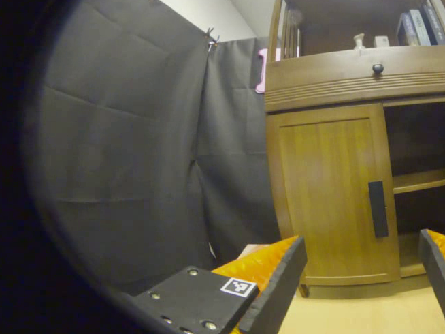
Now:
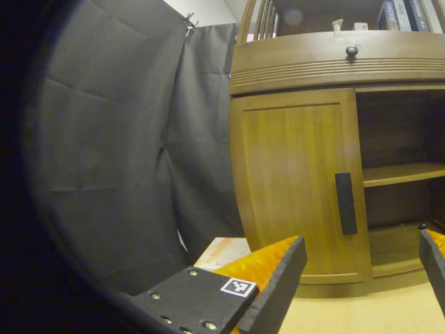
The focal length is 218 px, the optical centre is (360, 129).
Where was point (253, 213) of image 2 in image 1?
[290, 221]
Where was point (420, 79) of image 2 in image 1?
[441, 91]
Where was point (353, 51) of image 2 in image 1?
[379, 68]
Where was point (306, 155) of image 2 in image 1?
[341, 166]
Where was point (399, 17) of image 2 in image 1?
[418, 29]
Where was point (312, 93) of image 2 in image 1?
[344, 109]
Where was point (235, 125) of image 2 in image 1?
[272, 140]
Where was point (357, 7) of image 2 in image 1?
[375, 20]
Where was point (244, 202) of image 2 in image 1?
[282, 210]
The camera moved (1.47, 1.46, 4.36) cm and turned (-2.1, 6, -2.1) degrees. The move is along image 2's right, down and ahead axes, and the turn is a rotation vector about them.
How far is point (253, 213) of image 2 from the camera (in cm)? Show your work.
Match in image 1: (290, 221)
Lens distortion: too large to triangulate
Depth by eye ≈ 41.8 cm
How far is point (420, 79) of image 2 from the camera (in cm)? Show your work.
Match in image 1: (441, 91)
Lens distortion: too large to triangulate
Depth by eye ≈ 50.0 cm
